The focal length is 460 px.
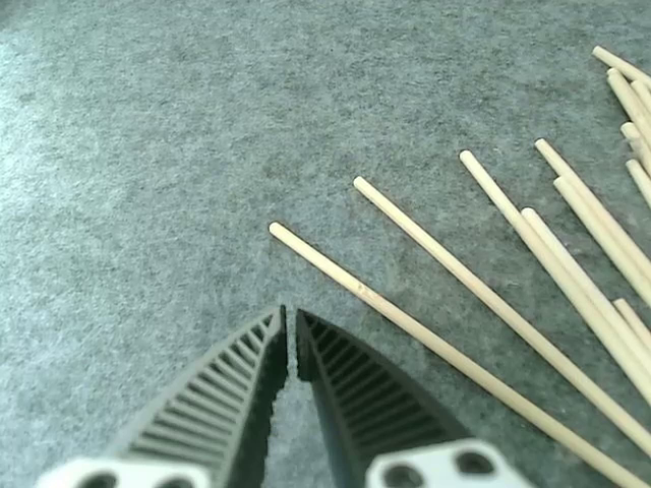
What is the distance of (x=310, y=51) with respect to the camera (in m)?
0.264

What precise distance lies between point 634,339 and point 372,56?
0.612ft

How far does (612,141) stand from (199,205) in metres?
0.195

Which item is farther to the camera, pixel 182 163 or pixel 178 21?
pixel 178 21

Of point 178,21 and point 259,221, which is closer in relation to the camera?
point 259,221

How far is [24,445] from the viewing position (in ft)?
0.579

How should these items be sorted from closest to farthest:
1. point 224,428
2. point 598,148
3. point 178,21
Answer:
point 224,428, point 598,148, point 178,21

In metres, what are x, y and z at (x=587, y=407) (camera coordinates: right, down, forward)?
(0.092, 0.057, 0.160)

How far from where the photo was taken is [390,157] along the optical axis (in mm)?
222

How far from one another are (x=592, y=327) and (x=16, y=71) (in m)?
0.343

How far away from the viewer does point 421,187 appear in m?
0.212

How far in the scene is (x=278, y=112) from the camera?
24.4 cm

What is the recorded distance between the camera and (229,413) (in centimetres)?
9.1

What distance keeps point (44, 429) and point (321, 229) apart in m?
0.137

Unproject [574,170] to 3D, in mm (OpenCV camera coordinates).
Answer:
(113, -34, 207)

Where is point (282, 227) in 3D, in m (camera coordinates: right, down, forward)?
(-0.019, -0.008, 0.205)

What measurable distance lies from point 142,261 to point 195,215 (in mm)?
32

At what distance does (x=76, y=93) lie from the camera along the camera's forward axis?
0.271m

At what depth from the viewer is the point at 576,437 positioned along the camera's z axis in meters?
0.153

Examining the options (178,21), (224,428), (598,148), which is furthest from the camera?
(178,21)

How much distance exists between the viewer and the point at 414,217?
0.205m

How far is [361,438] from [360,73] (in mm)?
211

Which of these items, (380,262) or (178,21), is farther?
(178,21)
